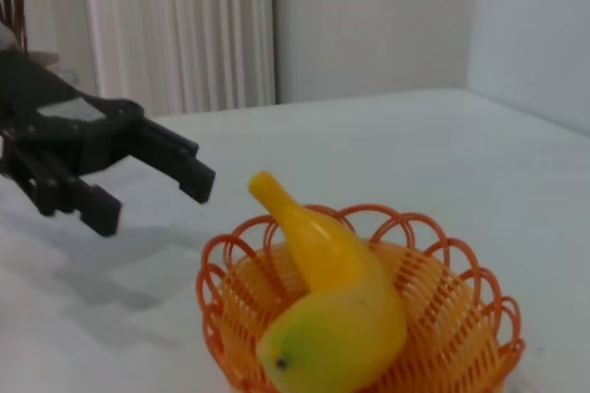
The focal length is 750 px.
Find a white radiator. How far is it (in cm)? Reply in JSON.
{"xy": [175, 50], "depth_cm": 169.5}
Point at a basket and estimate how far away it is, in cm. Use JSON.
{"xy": [463, 347], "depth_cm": 30.6}
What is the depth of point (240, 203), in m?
0.520
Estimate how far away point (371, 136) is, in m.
0.663
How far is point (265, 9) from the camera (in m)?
1.688
